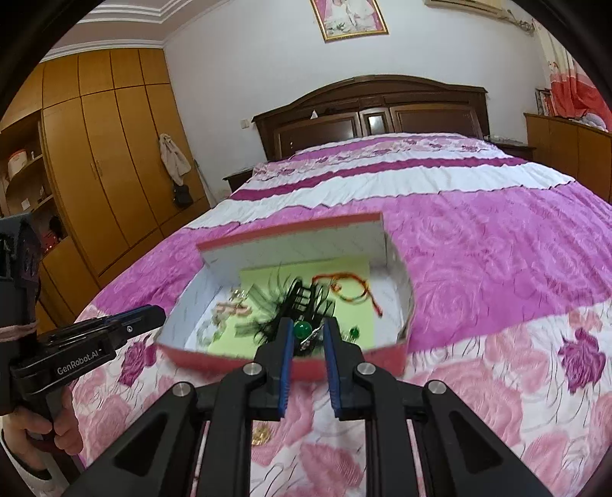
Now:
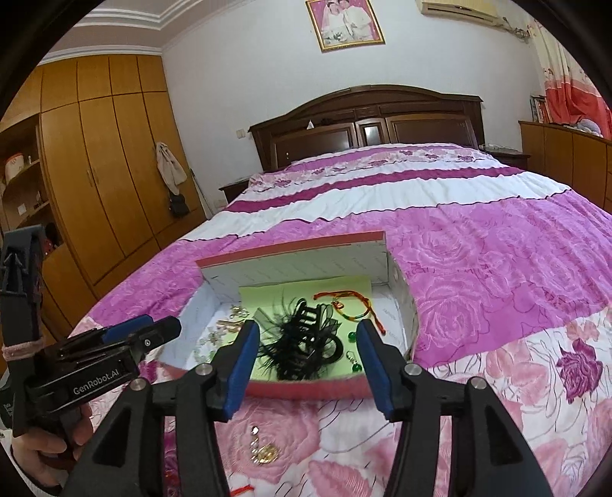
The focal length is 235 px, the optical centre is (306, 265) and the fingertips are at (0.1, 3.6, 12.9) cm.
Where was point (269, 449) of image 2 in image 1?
[261, 430]
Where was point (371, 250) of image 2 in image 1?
[369, 232]
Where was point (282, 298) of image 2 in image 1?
[278, 277]
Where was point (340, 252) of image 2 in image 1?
[338, 234]
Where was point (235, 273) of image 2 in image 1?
[235, 257]
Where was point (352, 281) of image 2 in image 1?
[350, 263]
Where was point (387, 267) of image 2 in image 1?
[385, 249]
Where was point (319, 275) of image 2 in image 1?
[318, 257]
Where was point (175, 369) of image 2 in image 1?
[173, 351]
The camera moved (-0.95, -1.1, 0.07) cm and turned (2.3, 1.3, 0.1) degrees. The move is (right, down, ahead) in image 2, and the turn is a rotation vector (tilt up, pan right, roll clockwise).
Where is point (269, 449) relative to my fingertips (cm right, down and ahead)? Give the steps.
Match in image 1: (261, 430)
Lens distortion: noticeable, but triangulation still works here
Without the rotation = (261, 430) rotated by (-2.3, -1.3, -0.1) degrees = (254, 445)
Parallax in x = 254 − 269 = -15 px
Pixels from centre = 254 − 306 = -52 px
Depth = (focal length × move right − pixels from centre × move ahead) ÷ parallax = (235 × (-0.95) − (-52) × 0.07) ÷ (-15) = (-223.25 − (-3.64)) ÷ (-15) = -219.61 ÷ (-15) = 14.6 cm
Right of the camera ≈ -3.0 cm
Down from the camera ≈ 14.9 cm
From the fingertips = (right, down, depth) − fingertips = (-3.0, 14.9, 14.6) − (0.1, 3.6, 12.9) = (-3.1, 11.3, 1.7) cm
If I closed now, would that point be between the fingertips? no
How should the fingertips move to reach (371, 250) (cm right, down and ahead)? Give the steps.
Match in image 1: (369, 232)
Lens distortion: small
Without the rotation = (369, 232) rotated by (-2.3, -1.3, -0.1) degrees = (363, 242)
Parallax in x = 363 − 371 = -8 px, too small to triangulate
Estimated depth ≈ 27.1 cm
Right of the camera ≈ 7.7 cm
Down from the camera ≈ -1.8 cm
From the fingertips = (right, down, depth) − fingertips = (7.7, -1.8, 27.1) − (0.1, 3.6, 12.9) = (7.6, -5.4, 14.2) cm
If I closed now, would that point be between the fingertips? no
